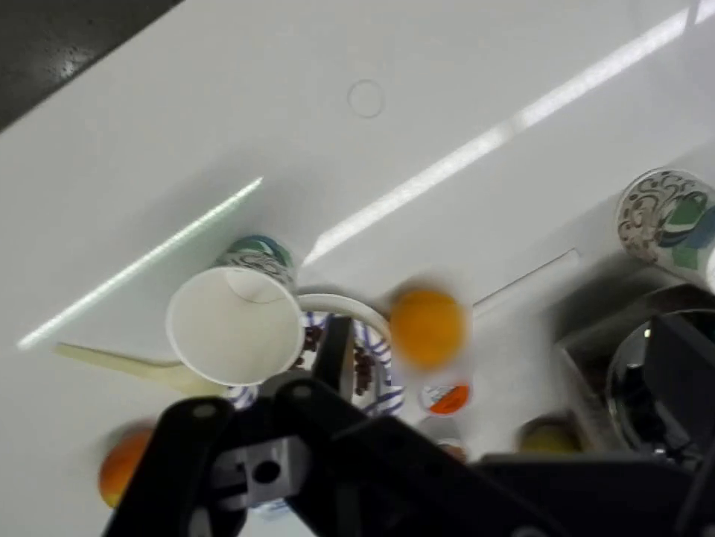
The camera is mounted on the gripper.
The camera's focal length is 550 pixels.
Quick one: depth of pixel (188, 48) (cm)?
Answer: ~41.3 centimeters
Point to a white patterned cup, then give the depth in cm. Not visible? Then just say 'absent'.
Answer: (234, 324), 43.4 centimeters
